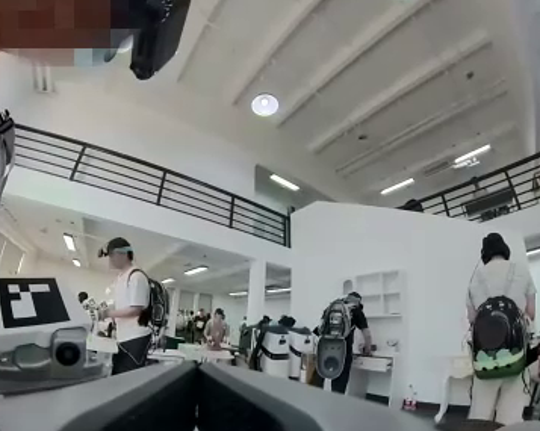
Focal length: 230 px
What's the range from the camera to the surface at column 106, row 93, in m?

3.729 m

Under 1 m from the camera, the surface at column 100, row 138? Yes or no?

no

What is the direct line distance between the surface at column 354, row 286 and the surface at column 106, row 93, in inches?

234.5 in

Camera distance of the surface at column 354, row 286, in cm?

361.4 cm

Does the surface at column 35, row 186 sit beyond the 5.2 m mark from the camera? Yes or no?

no

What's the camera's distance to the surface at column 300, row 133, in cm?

658.9 cm

